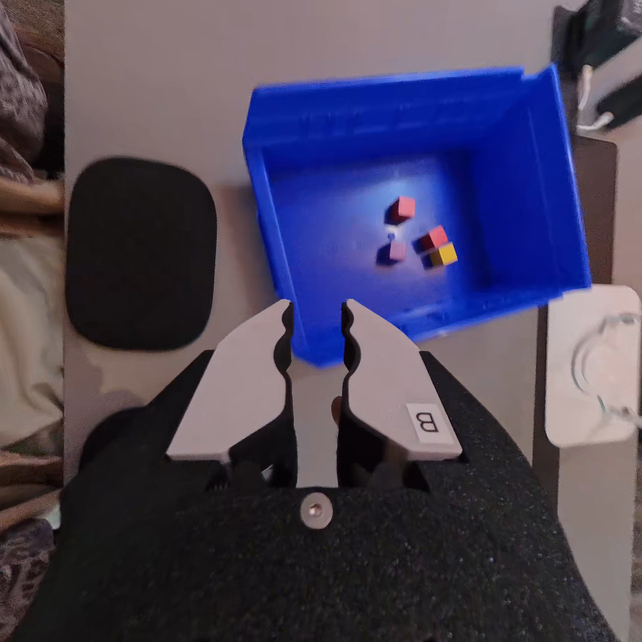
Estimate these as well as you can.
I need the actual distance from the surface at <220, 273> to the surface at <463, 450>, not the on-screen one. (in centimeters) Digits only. 28.6
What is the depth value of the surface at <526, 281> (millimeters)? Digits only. 323
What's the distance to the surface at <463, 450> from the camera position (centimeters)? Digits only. 6.4
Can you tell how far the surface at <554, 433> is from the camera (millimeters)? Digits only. 387
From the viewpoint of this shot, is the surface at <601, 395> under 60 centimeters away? yes
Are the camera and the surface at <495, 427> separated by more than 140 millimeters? no
